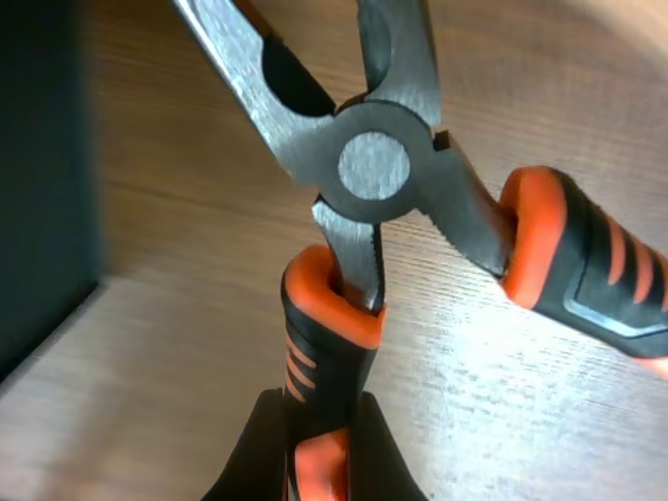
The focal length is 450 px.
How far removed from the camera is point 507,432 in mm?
210

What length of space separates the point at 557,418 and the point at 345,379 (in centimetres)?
17.1

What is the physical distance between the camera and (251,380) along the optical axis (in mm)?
209

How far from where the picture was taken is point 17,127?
0.400 feet

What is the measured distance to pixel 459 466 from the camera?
22.3cm

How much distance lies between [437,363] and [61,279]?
151 mm

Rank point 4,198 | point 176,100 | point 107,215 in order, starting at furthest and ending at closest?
point 107,215
point 176,100
point 4,198

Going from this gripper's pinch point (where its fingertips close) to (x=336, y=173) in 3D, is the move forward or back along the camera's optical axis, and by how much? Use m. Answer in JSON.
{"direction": "back", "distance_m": 0.030}

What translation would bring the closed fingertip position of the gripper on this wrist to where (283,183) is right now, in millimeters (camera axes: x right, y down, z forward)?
(-15, -59, 68)

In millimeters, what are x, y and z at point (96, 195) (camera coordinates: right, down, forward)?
(-90, -21, 168)

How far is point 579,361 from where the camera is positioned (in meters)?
0.19

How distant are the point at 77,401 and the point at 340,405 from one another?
20.9 centimetres

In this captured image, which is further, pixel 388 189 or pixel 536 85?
pixel 536 85

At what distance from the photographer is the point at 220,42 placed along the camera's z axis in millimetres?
62

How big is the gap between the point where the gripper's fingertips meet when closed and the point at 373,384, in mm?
114

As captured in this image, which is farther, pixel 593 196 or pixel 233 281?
pixel 233 281

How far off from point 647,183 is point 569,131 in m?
0.03

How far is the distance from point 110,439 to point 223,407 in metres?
0.07

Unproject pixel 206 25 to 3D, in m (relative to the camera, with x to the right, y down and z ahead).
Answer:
(-0.017, -0.031, 0.061)

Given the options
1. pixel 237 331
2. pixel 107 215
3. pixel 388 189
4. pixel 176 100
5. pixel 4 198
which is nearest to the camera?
pixel 388 189

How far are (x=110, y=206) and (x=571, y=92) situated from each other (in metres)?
0.17

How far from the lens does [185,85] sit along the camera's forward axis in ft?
0.49

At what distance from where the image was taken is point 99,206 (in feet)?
0.56

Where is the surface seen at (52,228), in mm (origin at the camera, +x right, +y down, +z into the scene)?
(-93, -7, 145)

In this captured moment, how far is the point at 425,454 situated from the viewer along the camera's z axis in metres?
0.22

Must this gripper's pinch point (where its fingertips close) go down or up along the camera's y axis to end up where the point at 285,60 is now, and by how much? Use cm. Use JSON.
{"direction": "up", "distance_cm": 6.2}

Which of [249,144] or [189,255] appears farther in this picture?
[189,255]
